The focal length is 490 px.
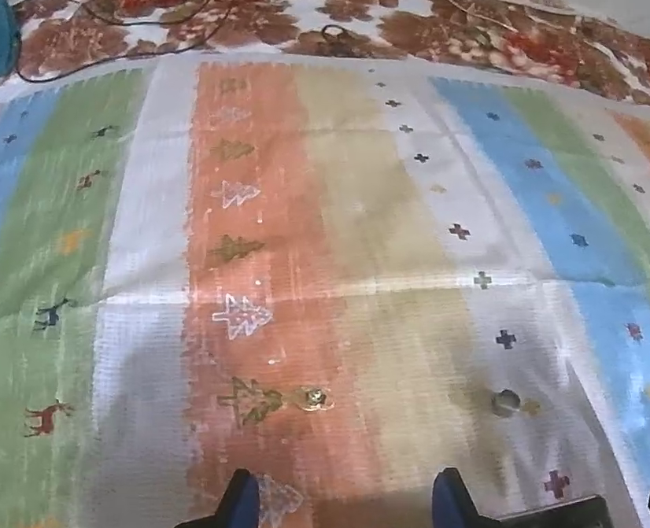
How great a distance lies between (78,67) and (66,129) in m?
0.186

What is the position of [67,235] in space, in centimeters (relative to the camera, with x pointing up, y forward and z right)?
(3.4, 37.5, -22.0)

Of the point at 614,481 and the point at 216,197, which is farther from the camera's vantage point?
the point at 216,197

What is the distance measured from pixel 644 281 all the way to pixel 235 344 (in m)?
0.401

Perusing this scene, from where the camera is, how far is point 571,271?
0.408 m

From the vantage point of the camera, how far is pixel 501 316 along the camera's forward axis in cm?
35.9

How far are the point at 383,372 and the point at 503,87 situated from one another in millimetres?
553

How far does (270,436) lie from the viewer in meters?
0.278

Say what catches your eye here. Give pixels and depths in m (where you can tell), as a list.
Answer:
- striped cloth [256, 286]: 0.359 m
- ring [504, 403]

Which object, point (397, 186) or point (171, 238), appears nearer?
point (171, 238)

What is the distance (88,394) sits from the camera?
28.1 centimetres

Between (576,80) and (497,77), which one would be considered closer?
(497,77)

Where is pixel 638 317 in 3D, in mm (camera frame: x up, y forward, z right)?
(-37, 383, 292)

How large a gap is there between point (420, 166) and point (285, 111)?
16.6cm

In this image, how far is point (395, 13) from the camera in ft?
2.504

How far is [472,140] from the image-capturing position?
0.542 metres

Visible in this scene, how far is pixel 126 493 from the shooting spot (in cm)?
23.9

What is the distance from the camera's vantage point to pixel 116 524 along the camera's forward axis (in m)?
0.225
